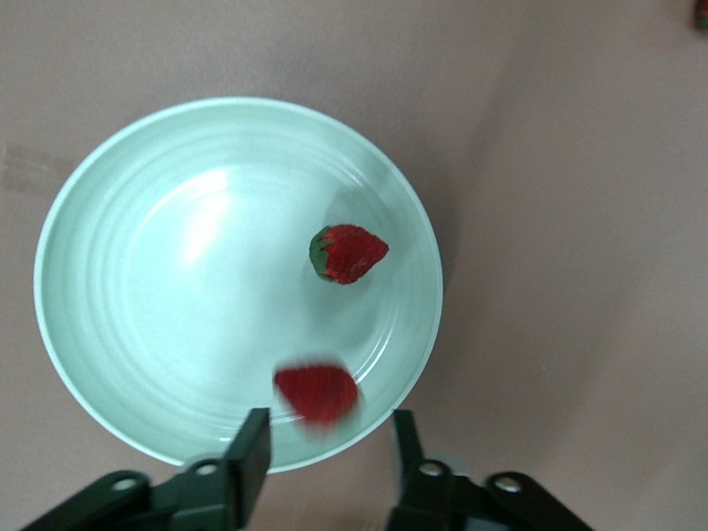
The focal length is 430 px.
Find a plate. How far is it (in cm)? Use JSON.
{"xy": [178, 287], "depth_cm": 22.7}
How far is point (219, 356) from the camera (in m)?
0.24
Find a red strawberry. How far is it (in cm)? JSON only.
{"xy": [345, 251], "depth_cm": 20.5}
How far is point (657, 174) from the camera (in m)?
0.26
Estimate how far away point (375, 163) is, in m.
0.21
